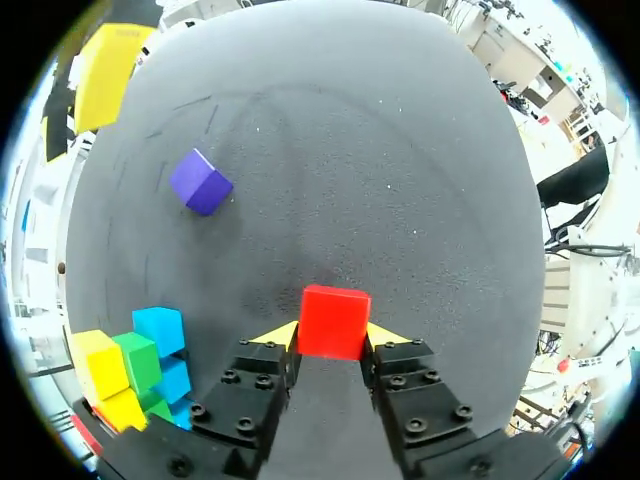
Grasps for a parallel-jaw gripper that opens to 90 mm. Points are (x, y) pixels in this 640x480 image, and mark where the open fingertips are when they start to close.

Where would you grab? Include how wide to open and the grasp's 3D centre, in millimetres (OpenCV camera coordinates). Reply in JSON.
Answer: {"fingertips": [[176, 221], [243, 154]], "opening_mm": 71, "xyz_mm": [-89, -42, 131]}

